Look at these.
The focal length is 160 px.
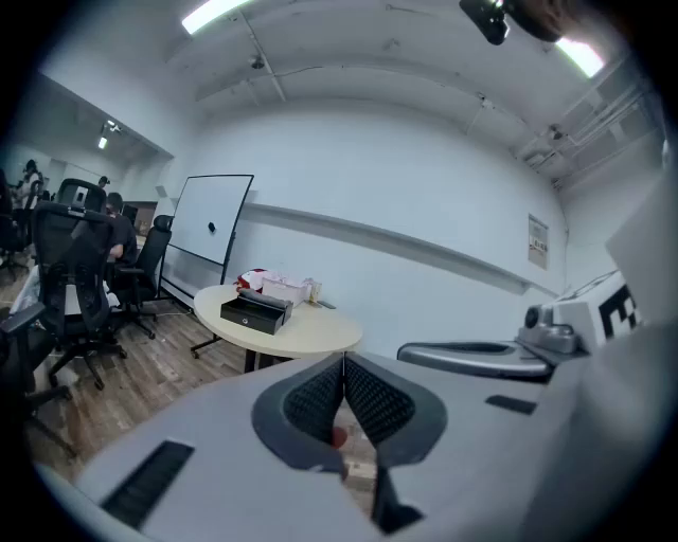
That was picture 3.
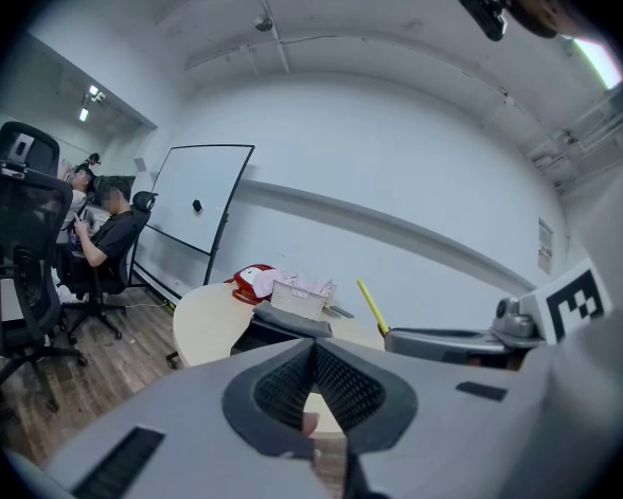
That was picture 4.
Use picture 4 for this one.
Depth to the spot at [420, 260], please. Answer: 1.06 m, roughly.
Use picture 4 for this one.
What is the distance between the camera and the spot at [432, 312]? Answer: About 1.01 m.
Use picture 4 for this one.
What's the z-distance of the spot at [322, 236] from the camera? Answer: I'd say 1.20 m.
